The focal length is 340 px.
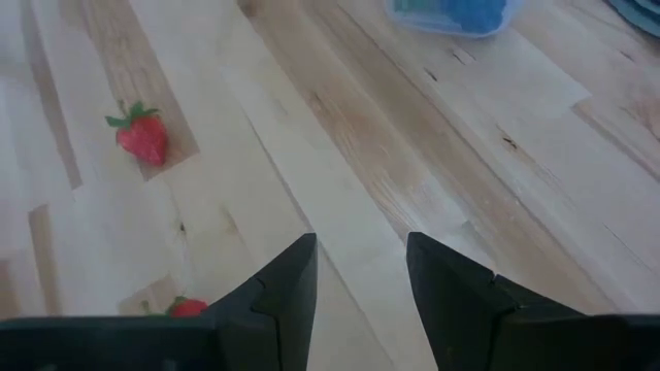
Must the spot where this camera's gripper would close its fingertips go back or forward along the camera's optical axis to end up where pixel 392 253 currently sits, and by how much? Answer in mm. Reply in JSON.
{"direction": "forward", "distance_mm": 100}

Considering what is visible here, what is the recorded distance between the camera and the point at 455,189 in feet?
0.725

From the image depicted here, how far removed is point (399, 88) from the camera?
0.843 feet

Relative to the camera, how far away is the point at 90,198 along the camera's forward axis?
0.246 metres

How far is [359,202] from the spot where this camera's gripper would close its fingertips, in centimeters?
11.6

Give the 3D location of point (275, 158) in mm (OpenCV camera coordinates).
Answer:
(-41, -21, 244)

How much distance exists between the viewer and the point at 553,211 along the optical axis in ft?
0.686

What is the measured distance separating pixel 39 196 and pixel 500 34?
14.96 inches

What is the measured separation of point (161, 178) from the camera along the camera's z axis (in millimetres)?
247

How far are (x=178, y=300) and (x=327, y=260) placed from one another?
8.9 centimetres

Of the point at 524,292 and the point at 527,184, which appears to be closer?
the point at 524,292

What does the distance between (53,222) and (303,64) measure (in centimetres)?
22.2

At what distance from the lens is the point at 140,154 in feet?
0.788

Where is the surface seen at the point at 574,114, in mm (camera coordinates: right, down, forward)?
(170, -51, 233)

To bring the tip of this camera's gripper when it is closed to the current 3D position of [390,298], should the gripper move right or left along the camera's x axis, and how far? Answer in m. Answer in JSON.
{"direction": "right", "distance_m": 0.024}

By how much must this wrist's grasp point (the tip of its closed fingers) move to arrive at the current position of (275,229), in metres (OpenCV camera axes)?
(-0.048, 0.009, 0.113)

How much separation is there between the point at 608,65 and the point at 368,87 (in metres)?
0.178

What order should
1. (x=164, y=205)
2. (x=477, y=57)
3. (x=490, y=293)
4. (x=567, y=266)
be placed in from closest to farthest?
(x=490, y=293)
(x=567, y=266)
(x=164, y=205)
(x=477, y=57)

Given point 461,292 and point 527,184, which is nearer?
point 461,292

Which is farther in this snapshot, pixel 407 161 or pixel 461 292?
pixel 407 161

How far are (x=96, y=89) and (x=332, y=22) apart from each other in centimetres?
21.3

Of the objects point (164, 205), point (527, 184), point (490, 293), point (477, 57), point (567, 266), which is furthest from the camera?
point (477, 57)

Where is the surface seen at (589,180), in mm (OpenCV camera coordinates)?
(166, -4, 214)

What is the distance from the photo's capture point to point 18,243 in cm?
23.8

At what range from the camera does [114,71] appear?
294 millimetres

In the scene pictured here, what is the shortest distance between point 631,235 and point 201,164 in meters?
0.284

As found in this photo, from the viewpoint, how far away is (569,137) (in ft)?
0.746
